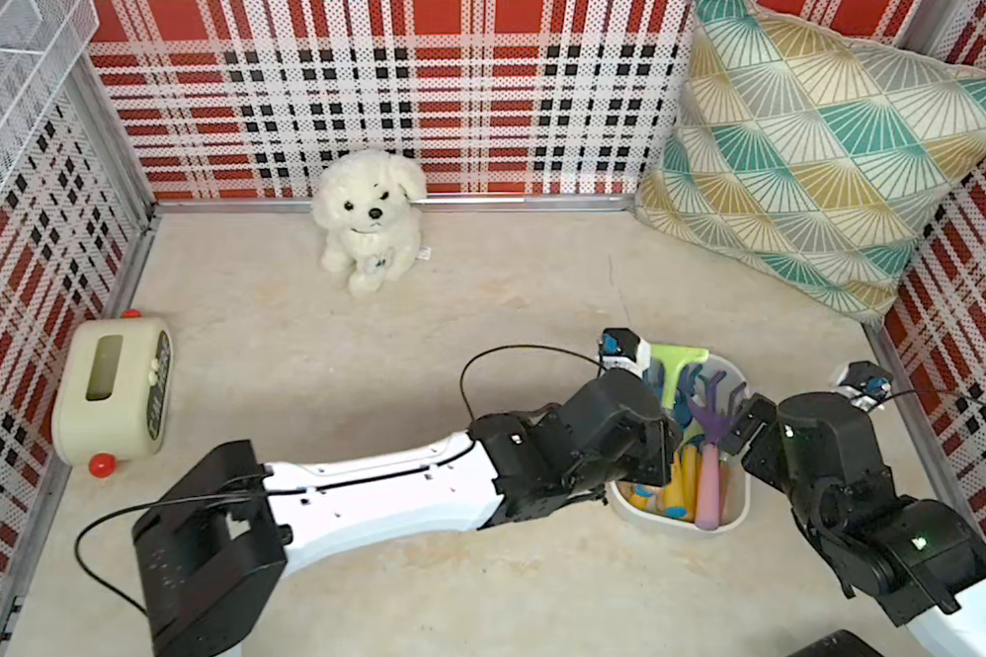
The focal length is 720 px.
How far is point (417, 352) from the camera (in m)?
1.07
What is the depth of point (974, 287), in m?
0.94
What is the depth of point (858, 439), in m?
0.56
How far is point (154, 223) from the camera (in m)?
1.24
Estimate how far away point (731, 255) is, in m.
1.12
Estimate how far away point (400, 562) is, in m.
0.86
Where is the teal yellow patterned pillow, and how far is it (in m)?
(809, 151), 0.924 m
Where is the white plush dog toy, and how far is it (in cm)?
(366, 206), 99.5 cm
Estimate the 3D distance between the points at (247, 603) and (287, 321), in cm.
66.8
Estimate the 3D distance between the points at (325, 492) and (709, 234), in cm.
80.8
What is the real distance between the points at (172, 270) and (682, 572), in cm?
87.2
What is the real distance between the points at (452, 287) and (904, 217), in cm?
62.3
